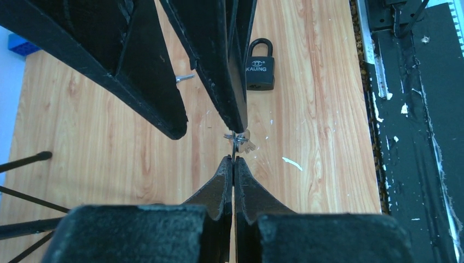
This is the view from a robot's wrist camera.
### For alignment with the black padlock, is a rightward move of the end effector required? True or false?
true

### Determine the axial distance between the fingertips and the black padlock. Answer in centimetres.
23.5 centimetres

